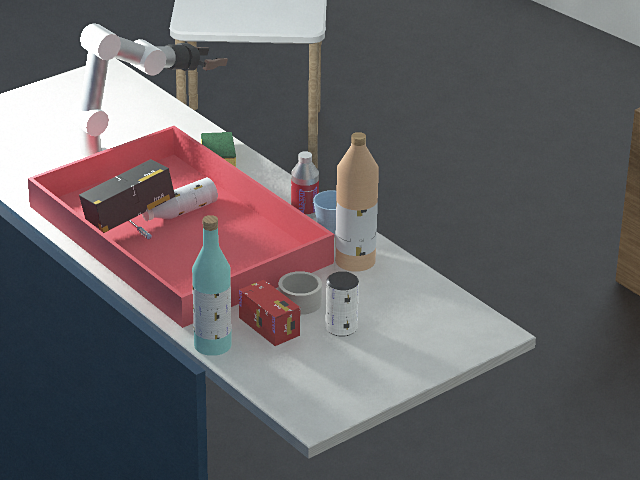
Give the depth of the box near (x=127, y=195) relative to the camera. [m]
4.27
Please report the distance between the lens and the spot at pixel (x=193, y=242). [m]
4.31
Measured from the camera, is the bottle near (x=304, y=185) farther than the spot at pixel (x=601, y=235)? Return a boolean.
false
Measured from the camera, is the spot at pixel (x=169, y=250) farther than the spot at pixel (x=287, y=163)? Return a boolean.
false
Compute the depth of the spot at pixel (x=150, y=172) in camera coordinates. [m]
4.31
Now determine: the spot at pixel (x=15, y=281) or the spot at pixel (x=460, y=133), which is farther from the camera?
spot at pixel (x=460, y=133)
